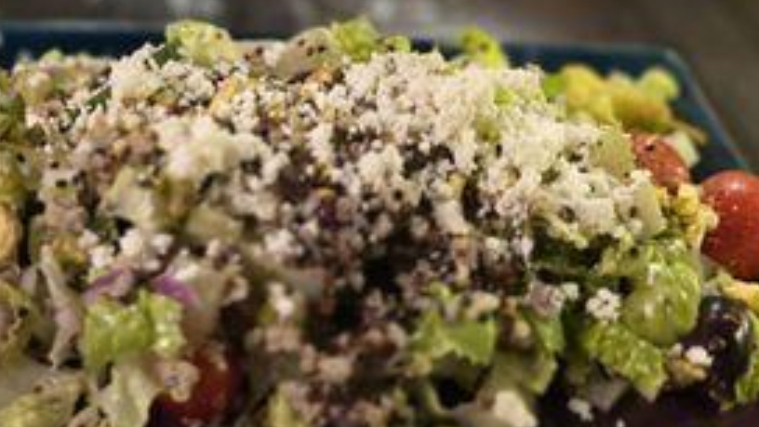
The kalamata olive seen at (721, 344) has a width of 1.5 centimetres.
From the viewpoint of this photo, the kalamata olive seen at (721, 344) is 46.7 centimetres away.
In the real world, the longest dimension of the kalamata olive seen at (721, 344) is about 2.4 centimetres.
